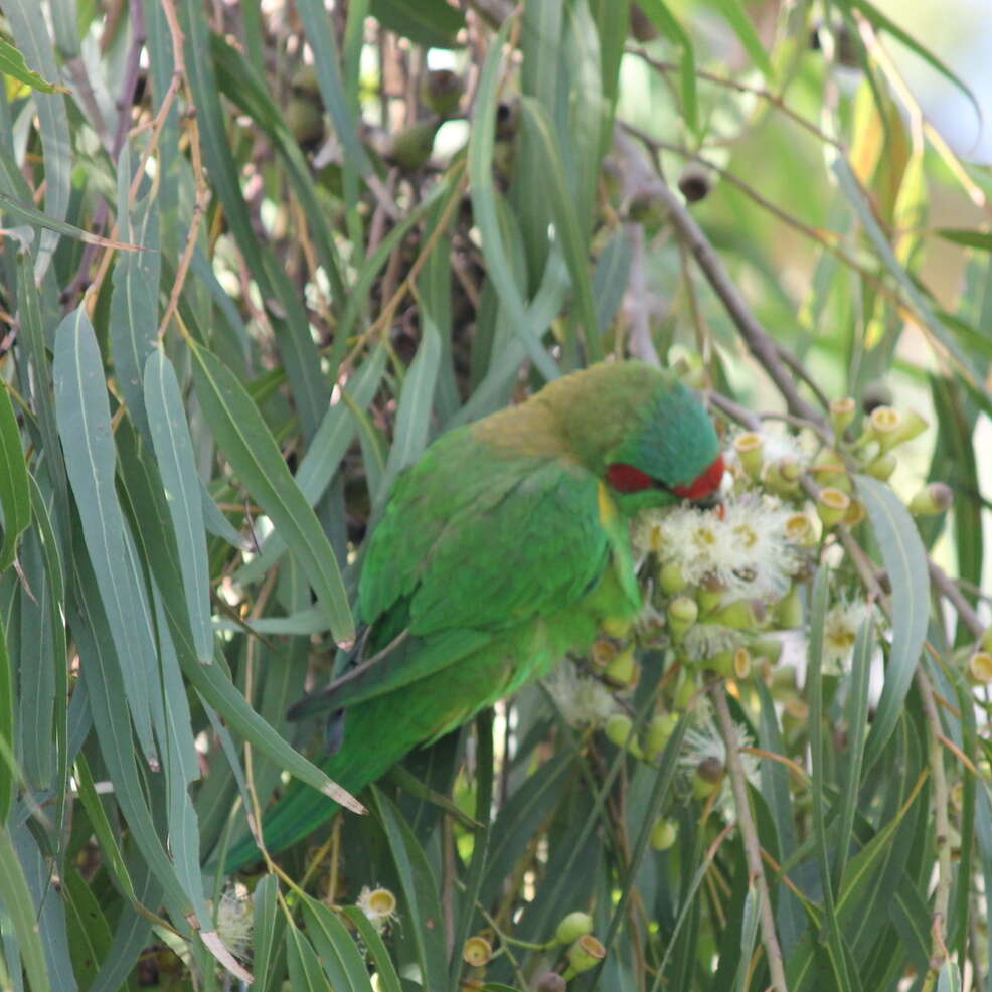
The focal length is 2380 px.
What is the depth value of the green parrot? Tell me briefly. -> Roughly 718 mm.
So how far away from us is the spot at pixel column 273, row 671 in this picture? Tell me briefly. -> 719 mm or so.
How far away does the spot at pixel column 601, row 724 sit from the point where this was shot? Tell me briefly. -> About 746 mm from the camera.
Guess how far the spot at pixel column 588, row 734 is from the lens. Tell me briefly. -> The spot at pixel column 588, row 734 sits about 746 mm away.
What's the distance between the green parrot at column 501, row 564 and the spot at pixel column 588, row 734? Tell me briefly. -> Roughly 65 mm.
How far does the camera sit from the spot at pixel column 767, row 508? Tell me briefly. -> Approximately 743 mm.
